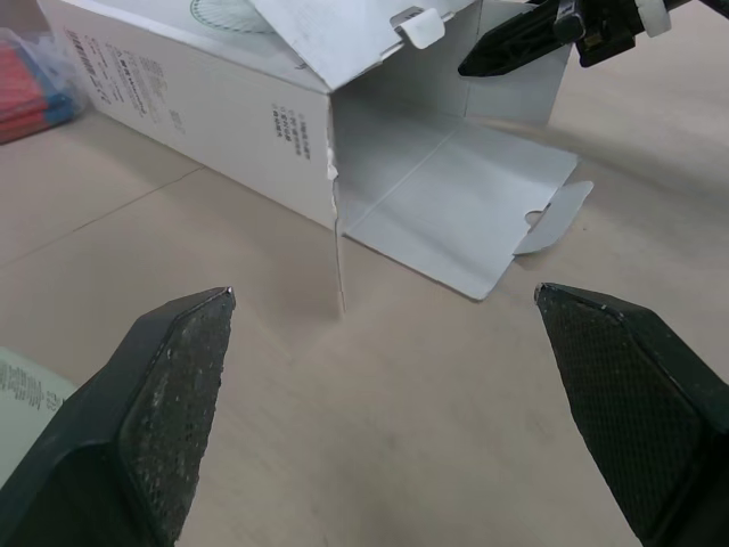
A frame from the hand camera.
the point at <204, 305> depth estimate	8.3 centimetres
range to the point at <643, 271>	23.4 centimetres
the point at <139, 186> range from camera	29.4 centimetres
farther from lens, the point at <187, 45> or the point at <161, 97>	the point at <161, 97>
